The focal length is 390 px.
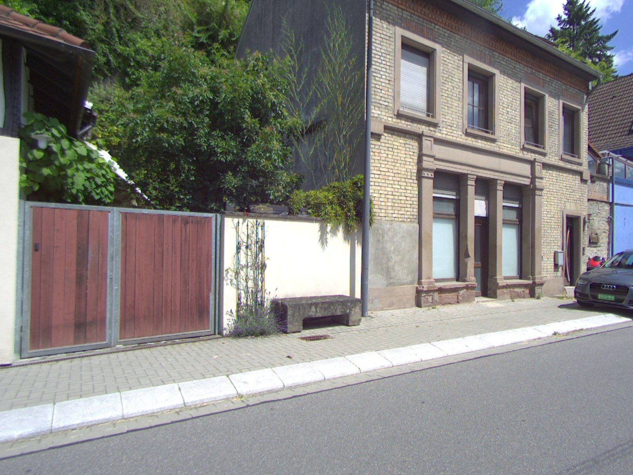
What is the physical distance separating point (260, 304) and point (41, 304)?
10.2 ft

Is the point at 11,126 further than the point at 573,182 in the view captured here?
No

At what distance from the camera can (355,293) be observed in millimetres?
7998

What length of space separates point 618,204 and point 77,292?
59.6 feet

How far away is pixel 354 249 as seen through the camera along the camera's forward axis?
26.3 ft

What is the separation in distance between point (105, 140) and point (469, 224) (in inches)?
434

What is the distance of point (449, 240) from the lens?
1026 cm

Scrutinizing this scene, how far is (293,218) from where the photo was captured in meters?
7.14

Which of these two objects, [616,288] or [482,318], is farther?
[616,288]

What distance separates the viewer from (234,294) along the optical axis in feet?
21.2

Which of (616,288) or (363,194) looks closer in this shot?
(363,194)

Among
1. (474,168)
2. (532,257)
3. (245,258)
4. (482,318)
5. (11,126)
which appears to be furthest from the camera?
(532,257)

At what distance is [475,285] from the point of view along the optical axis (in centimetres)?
1109

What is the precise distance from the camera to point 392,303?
8634 millimetres

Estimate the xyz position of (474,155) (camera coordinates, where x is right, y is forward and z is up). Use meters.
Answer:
(4.15, 10.25, 2.07)

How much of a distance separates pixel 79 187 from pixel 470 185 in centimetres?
926

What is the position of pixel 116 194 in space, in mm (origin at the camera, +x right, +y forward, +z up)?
(-6420, 12640, 1329)

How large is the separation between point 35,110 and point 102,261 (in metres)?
2.05

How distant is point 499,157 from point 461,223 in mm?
2310

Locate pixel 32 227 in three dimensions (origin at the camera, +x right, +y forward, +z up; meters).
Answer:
(-3.63, 5.03, 0.12)

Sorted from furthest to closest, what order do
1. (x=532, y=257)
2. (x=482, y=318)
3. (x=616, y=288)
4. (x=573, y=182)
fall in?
(x=573, y=182), (x=532, y=257), (x=616, y=288), (x=482, y=318)

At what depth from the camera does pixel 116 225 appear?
5561mm

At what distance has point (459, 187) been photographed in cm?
1018
